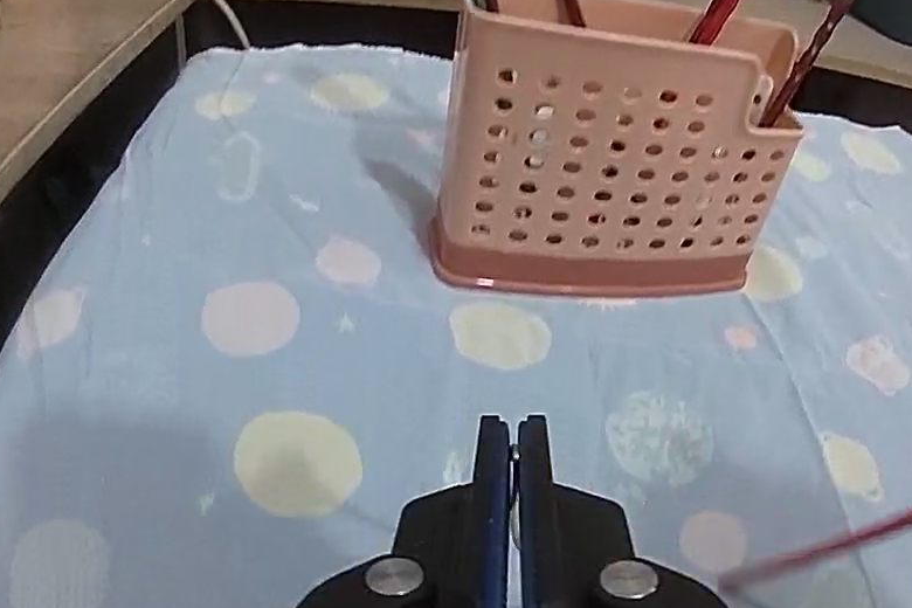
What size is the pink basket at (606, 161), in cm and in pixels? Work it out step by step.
Physical span ≈ 15.9 cm
Edges: (601, 295), (641, 1)
Span in the image = √((641 − 601)² + (295 − 1)²) = 297 px
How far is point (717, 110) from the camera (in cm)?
33.2
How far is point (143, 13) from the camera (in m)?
0.51
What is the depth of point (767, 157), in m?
0.36
